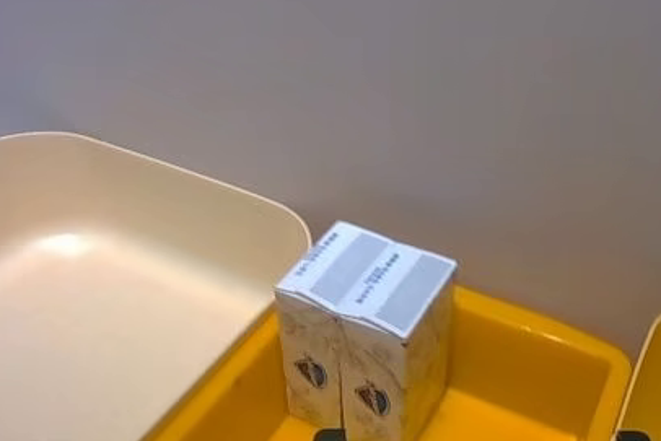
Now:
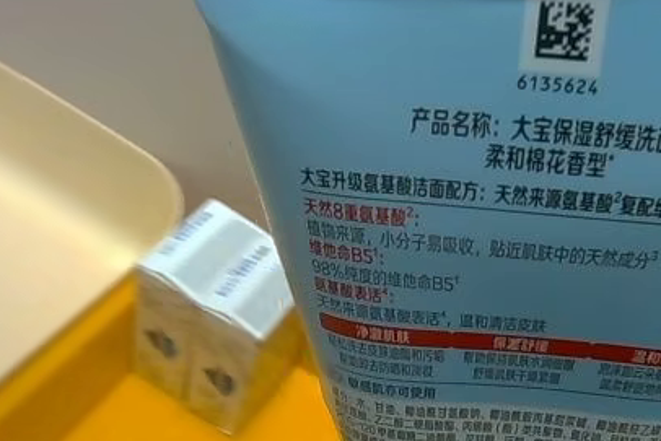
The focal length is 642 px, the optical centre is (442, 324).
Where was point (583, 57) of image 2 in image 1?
out of view
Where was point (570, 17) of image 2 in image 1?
out of view
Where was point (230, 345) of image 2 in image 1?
[377, 353]
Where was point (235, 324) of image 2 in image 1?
[377, 328]
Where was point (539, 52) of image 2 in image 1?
out of view
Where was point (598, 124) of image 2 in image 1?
out of view
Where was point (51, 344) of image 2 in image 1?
[206, 380]
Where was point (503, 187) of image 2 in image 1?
out of view
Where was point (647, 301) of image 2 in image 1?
out of view
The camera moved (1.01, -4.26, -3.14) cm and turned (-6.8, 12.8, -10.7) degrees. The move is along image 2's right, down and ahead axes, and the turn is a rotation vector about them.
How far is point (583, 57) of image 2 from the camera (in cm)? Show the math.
Match in image 1: out of view, so can't triangulate
Estimated depth ≈ 5.8 cm
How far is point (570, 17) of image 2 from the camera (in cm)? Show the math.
Match in image 1: out of view, so can't triangulate
Estimated depth ≈ 5.7 cm
